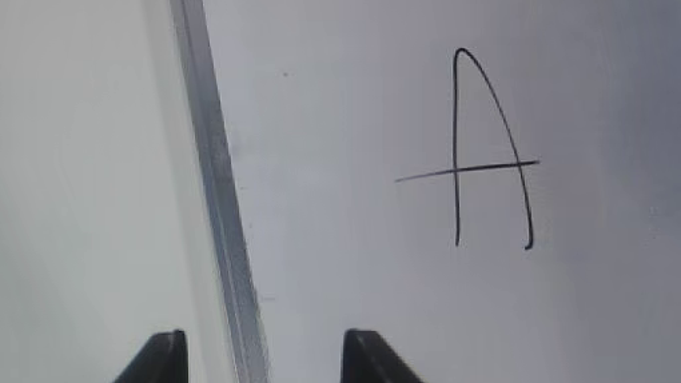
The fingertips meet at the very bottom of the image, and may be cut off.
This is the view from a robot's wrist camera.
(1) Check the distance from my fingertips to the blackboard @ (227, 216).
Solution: 265 millimetres
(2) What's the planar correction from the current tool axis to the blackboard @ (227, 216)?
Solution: left 19 millimetres, down 70 millimetres
